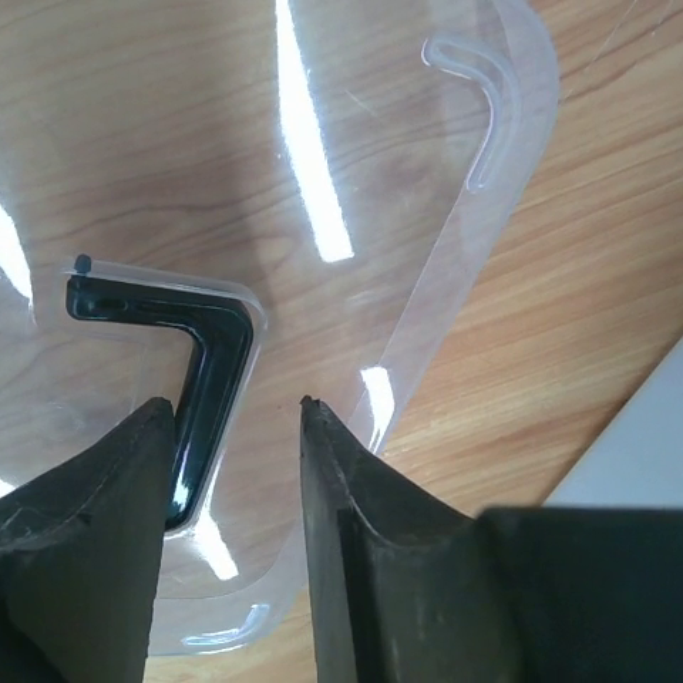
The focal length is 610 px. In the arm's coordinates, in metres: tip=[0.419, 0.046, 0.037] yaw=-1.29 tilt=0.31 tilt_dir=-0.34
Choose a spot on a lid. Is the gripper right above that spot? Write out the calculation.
Lid: at (276, 160)
Going straight down, the gripper lands at: (223, 374)
Offset right in the picture ≈ 0.015 m
Offset up in the picture ≈ 0.055 m
Picture right, in the arm's axes = (cos(yaw), sin(yaw)) = (cos(-1.29), sin(-1.29)) = (0.277, -0.961)
Picture up, in the arm's axes = (-sin(yaw), cos(yaw)) = (0.961, 0.277)
Move = offset right × picture right + offset up × picture up = 0.015 × (0.277, -0.961) + 0.055 × (0.961, 0.277) = (0.057, 0.001) m
New position = tip + move = (0.419, 0.046) + (0.057, 0.001) = (0.476, 0.047) m
Length of the move = √(0.057² + 0.001²) = 0.057 m
Lined up (within 0.02 m)? 0.057 ≥ 0.02, so no
